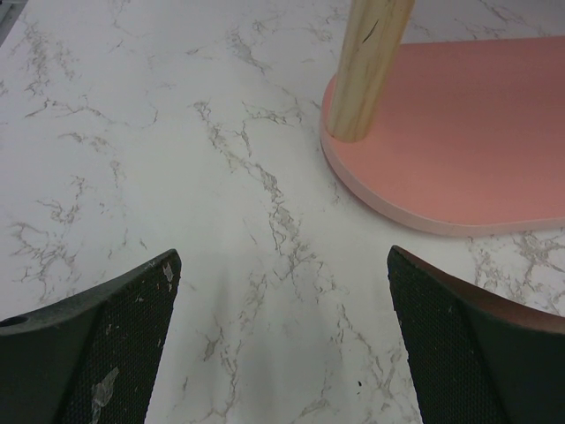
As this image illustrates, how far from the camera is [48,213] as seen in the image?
24.2cm

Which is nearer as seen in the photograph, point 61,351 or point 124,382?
point 61,351

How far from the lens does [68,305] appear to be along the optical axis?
3.57 inches

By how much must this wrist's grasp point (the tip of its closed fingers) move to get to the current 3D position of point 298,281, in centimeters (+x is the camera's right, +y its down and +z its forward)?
(0.9, 2.5, 7.3)

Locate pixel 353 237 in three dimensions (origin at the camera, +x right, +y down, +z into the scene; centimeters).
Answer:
(4.5, 1.6, 23.8)

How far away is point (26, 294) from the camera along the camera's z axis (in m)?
0.21

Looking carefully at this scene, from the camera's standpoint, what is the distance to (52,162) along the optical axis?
0.26 meters

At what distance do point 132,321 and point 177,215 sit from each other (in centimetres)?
14.5

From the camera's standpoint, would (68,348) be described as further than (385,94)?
No

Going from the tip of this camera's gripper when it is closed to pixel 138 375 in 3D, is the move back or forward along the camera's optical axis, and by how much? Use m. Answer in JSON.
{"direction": "back", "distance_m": 0.040}

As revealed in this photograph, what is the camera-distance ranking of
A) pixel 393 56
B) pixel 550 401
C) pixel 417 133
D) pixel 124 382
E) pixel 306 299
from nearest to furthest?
1. pixel 550 401
2. pixel 124 382
3. pixel 393 56
4. pixel 306 299
5. pixel 417 133

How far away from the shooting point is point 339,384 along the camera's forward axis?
0.19m

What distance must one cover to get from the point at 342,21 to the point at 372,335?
31.6 cm

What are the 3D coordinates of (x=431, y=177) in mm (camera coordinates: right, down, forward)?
(96, -24, 230)

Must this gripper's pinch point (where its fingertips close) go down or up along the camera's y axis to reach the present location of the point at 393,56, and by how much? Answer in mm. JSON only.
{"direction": "up", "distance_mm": 104}

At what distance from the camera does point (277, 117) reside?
0.29 m

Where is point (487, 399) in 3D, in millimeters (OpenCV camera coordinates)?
(46, 43, 79)

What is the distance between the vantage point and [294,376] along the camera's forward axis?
19.4cm

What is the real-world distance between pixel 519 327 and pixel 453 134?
0.689 ft

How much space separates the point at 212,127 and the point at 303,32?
0.15 meters

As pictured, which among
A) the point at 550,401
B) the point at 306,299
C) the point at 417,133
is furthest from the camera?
the point at 417,133

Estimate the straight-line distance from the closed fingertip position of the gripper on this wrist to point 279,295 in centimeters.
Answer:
7.5

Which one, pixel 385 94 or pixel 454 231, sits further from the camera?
pixel 385 94

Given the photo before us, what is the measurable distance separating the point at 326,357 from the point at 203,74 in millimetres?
261

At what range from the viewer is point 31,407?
6.7 centimetres

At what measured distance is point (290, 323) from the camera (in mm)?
208

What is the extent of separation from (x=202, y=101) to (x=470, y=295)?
0.879 ft
